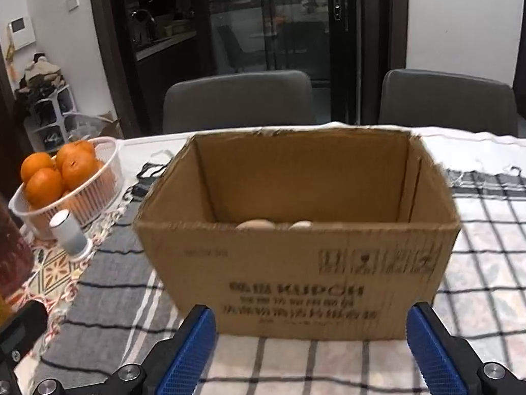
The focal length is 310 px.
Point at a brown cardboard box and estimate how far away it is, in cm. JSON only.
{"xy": [374, 195], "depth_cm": 34.5}
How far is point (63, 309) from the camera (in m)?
0.308
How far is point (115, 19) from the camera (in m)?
1.189
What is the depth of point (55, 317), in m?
0.304
